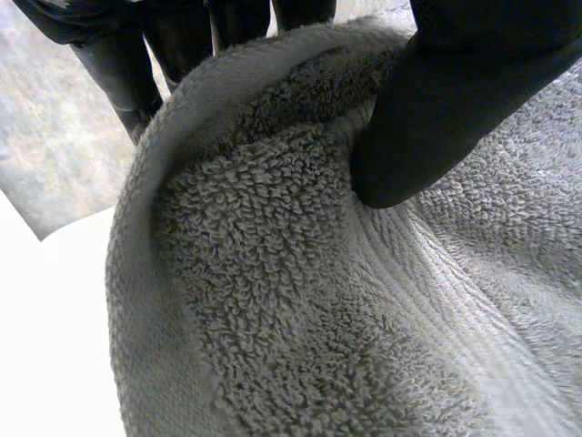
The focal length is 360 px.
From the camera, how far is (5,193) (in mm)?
565

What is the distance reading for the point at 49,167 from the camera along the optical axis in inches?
22.59

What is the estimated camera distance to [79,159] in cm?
58.4

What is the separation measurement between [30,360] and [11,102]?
0.403 meters

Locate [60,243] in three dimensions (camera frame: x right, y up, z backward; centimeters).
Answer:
(-36.2, -3.4, -55.4)

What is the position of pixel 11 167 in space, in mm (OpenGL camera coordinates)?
(-441, 84, -556)

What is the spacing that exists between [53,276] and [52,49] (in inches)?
12.90

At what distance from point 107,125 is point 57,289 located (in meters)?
0.283

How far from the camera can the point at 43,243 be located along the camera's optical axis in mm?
578

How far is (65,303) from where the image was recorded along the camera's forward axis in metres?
0.392

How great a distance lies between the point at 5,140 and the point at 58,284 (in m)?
0.271

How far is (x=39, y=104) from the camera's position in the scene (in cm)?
53.5

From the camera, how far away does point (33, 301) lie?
0.416m

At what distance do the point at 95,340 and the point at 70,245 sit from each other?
27.6cm

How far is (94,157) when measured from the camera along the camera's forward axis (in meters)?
0.590

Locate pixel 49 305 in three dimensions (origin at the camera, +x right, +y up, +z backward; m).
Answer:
(-0.273, -0.094, -0.398)

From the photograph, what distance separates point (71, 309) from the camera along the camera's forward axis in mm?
377
